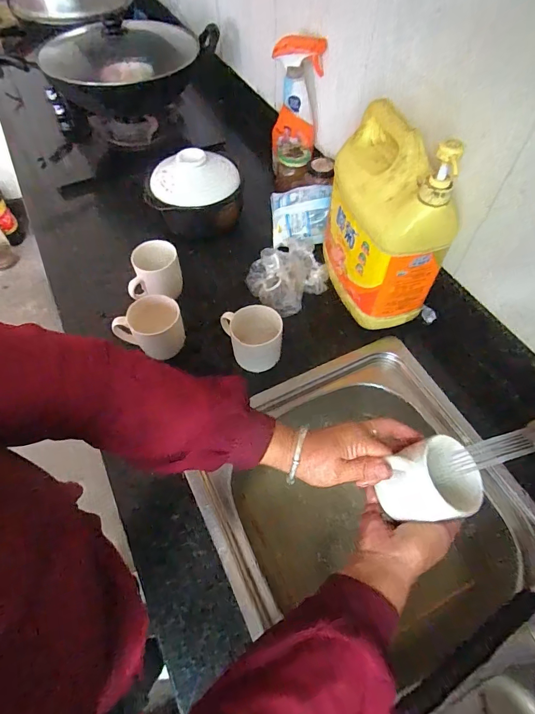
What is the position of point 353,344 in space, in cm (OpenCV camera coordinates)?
(14.3, -2.1, 65.6)

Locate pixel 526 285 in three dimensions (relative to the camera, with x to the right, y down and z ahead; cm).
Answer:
(34.4, -9.4, 52.3)

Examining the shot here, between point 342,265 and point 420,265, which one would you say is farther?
point 342,265

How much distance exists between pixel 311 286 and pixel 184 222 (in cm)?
29.0

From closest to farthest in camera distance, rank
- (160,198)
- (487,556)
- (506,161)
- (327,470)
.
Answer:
(327,470), (506,161), (487,556), (160,198)

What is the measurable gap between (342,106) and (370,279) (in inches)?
14.35

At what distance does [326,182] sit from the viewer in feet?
2.44

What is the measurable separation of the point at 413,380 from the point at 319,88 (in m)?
0.55

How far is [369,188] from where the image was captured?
520 millimetres

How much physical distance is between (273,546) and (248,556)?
91 mm

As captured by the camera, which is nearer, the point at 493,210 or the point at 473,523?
the point at 493,210

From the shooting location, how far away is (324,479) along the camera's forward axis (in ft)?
1.27

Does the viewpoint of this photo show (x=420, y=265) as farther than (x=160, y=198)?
No

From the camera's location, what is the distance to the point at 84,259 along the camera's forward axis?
30.39 inches

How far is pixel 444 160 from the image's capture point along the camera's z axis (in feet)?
1.39

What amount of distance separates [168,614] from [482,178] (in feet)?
2.16

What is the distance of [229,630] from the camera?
442 mm

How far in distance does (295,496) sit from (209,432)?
0.32 meters

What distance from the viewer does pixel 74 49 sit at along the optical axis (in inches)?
34.66

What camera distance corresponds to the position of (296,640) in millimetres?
326

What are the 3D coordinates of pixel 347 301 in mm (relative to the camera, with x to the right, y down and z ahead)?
(133, -91, 653)

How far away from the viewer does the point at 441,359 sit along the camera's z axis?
672mm

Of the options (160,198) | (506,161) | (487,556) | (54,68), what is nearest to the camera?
(506,161)
